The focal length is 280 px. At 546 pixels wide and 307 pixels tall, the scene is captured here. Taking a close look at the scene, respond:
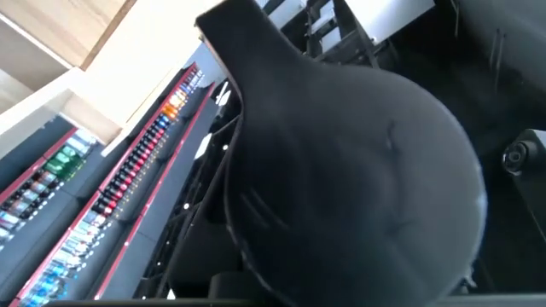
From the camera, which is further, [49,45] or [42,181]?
[42,181]

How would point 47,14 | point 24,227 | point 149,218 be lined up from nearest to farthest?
point 47,14 → point 24,227 → point 149,218

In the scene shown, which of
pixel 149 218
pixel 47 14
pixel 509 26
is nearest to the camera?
pixel 47 14

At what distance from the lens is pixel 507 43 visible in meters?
4.00

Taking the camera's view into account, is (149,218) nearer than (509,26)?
Yes

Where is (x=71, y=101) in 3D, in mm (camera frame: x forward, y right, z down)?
(786, -577, -146)

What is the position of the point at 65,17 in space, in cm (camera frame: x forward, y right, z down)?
(64.3, -48.7, -31.8)

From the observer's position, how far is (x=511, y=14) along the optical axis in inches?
147.85

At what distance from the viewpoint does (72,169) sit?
226.9 centimetres

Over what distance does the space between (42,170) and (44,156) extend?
11.8cm

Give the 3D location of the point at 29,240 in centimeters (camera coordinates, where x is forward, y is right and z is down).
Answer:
(191.3, -169.7, 60.8)

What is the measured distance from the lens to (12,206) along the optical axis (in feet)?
6.13

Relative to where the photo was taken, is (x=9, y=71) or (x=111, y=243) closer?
(x=9, y=71)

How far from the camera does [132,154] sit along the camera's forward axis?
278.6 cm

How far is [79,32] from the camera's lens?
0.67m

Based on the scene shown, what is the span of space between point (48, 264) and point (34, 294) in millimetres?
187

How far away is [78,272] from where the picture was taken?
82.10 inches

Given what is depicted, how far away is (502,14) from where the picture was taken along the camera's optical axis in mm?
3896

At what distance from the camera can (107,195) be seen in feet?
8.00

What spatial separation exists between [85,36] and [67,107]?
0.24m

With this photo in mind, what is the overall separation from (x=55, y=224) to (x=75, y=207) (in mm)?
186

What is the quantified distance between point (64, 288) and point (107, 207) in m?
0.67

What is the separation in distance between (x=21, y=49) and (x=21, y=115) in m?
0.24
